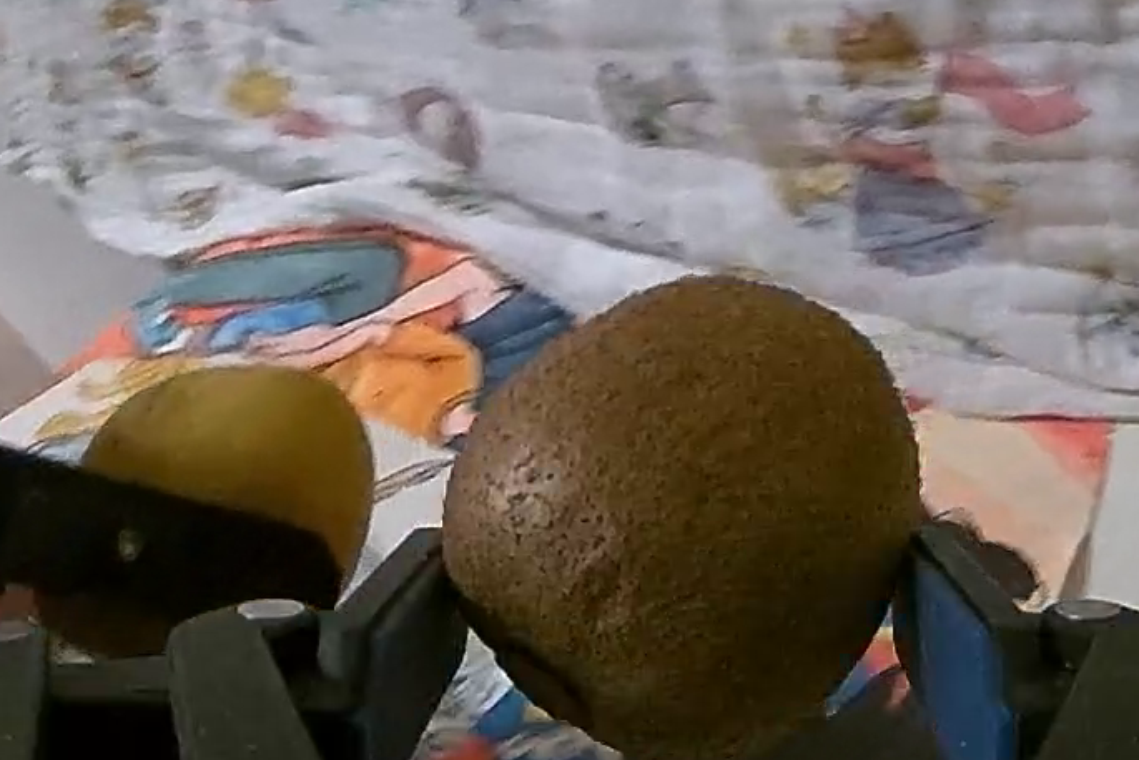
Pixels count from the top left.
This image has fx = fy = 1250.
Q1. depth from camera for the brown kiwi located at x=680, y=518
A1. 123 millimeters

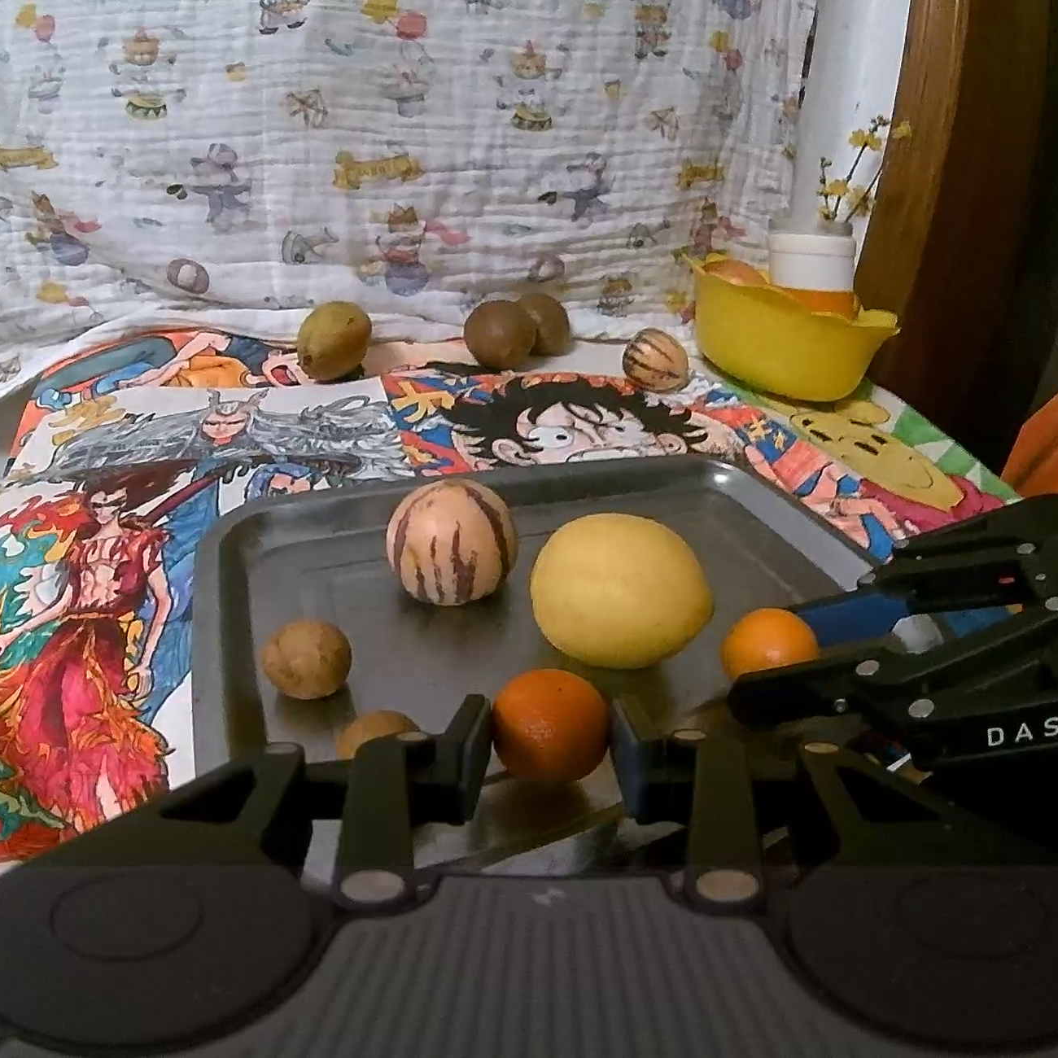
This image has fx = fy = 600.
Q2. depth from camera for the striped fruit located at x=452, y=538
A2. 217 millimeters

